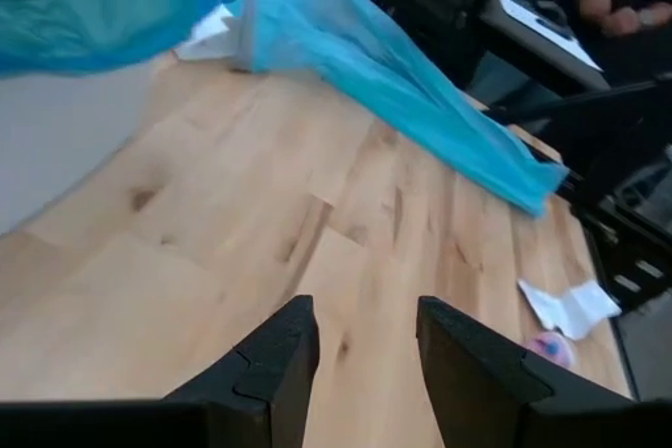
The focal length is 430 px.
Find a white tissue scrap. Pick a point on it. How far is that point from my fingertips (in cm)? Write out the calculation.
Where the fingertips would meet: pixel (369, 317), depth ≈ 11.0 cm
White tissue scrap: pixel (571, 312), depth ≈ 46.3 cm
Forward = object depth - fingertip depth = 46.3 - 11.0 = 35.3 cm
Right of the fingertips ≈ 25.3 cm
Down from the fingertips ≈ 5.7 cm
Total distance = √(forward² + right² + down²) = √(35.3² + 25.3² + 5.7²) = 43.8 cm
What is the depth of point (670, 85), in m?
0.561
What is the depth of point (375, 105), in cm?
58.2
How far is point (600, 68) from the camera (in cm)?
104.4
